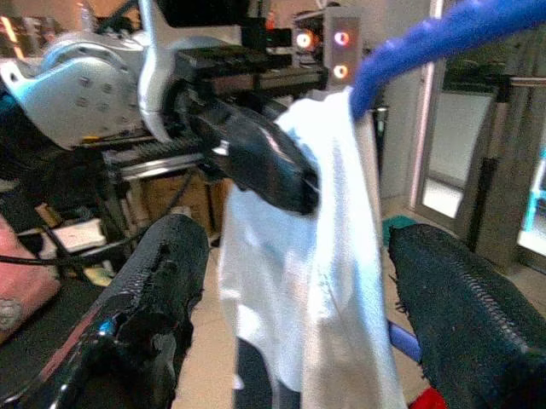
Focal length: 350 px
**Question:** I need to know: is the spot at pixel [350, 147] nearer the camera than the spot at pixel [502, 332] is?
A. No
B. Yes
**Answer:** A.

**Question:** Estimate the distance from the camera to the spot at pixel [42, 88].
A. 6.3cm
B. 9.3cm
C. 13.5cm
D. 19.7cm
**Answer:** D.

**Question:** I need to know: is the spot at pixel [449, 336] nearer the camera than the spot at pixel [258, 145] is?
A. Yes
B. No
**Answer:** A.

**Question:** Depth estimate for the spot at pixel [270, 138], please.
A. 5.3cm
B. 11.5cm
C. 24.7cm
**Answer:** B.

**Question:** Where along the depth axis is the spot at pixel [440, 364], counting from the camera?
A. 14.8cm
B. 3.7cm
C. 7.4cm
**Answer:** C.

**Question:** How far off is the spot at pixel [440, 364] from the spot at pixel [502, 332], in centimetres?
**Answer:** 2.1cm

**Question:** How far is the spot at pixel [42, 88] from the spot at pixel [258, 145]?
A. 15.9cm
B. 7.9cm
C. 3.9cm
D. 32.1cm
**Answer:** A.

